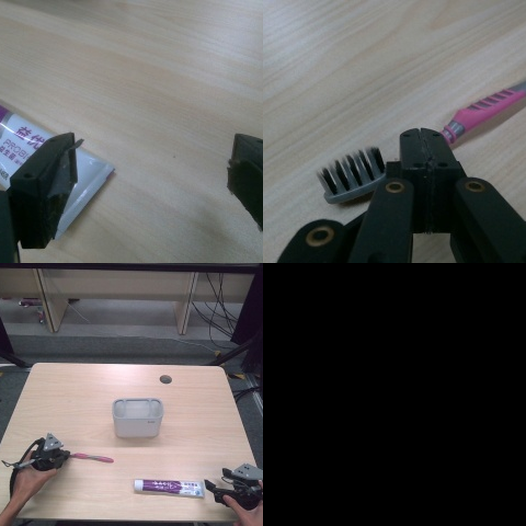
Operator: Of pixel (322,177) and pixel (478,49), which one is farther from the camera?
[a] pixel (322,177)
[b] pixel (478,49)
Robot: [b] pixel (478,49)
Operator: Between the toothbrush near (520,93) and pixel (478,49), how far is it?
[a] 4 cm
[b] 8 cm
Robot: [a] 4 cm
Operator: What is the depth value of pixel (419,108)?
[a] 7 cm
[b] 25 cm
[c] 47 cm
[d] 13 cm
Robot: [d] 13 cm
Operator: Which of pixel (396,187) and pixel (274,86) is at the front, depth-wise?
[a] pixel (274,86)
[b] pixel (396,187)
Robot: [b] pixel (396,187)
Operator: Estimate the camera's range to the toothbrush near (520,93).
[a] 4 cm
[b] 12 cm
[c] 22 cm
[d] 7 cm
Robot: [b] 12 cm
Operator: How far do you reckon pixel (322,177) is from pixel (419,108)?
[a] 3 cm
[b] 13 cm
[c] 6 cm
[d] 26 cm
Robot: [c] 6 cm
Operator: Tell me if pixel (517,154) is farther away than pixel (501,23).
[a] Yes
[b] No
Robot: [b] No
